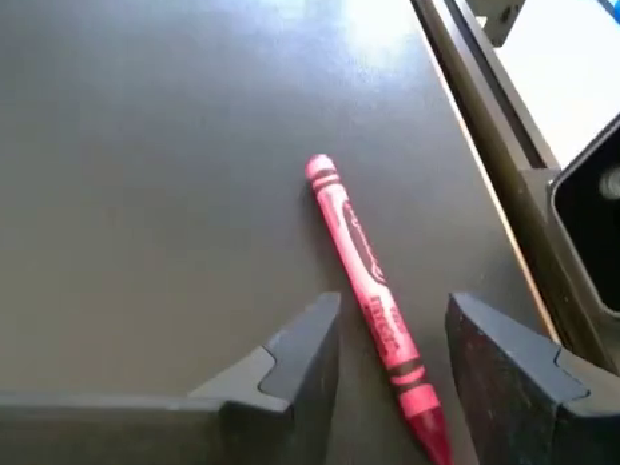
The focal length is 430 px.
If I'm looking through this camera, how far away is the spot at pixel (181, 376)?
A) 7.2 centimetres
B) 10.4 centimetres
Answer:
B)
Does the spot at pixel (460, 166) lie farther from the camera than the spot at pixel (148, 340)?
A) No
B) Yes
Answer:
B)
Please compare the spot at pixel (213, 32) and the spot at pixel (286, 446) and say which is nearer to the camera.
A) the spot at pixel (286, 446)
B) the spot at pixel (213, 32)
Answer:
A)
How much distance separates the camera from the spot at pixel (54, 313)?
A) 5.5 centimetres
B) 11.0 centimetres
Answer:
B)
